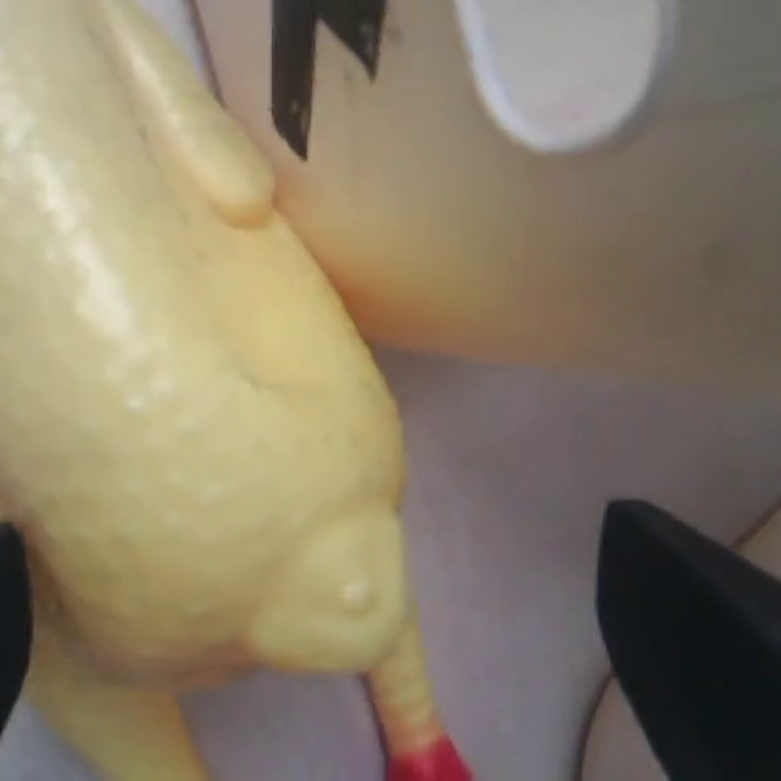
**Can you tell how far the chicken is from the camera?**
approx. 104 mm

**Which way is the chicken, left or right of the gripper jaws?**
left

**From what the wrist cam shows, up or down to be dead-on the chicken?**
up

